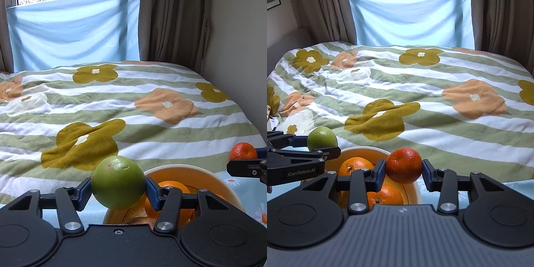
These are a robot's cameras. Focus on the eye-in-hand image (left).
To grasp the green fruit at x=118, y=182, what opening width is needed (millimeters)? Use a full sentence.
The estimated width of the green fruit at x=118, y=182 is 47 millimetres.
Please tell me whether the green fruit at x=118, y=182 or the pale blue curtain at x=73, y=31 is farther from the camera. Use a full sentence.
Comparing how far the green fruit at x=118, y=182 and the pale blue curtain at x=73, y=31 are from the camera, the farther is the pale blue curtain.
How far do you reckon the green fruit at x=118, y=182 is from the bowl at x=195, y=169 (millimeters)? Use a full sentence.
distance from the green fruit at x=118, y=182 to the bowl at x=195, y=169 is roughly 136 millimetres
